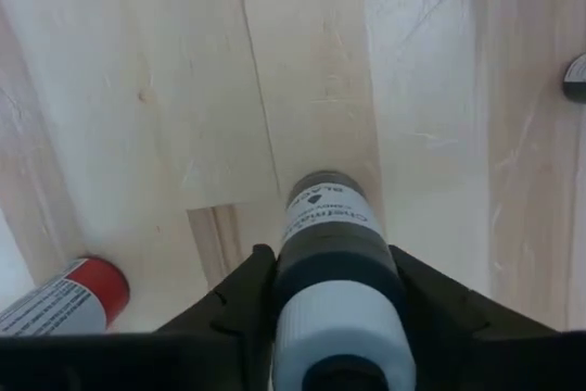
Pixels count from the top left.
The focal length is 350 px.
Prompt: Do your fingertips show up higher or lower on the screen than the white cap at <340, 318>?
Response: Higher.

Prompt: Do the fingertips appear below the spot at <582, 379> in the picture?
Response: No.

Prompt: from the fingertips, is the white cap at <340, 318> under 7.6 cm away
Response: Yes.

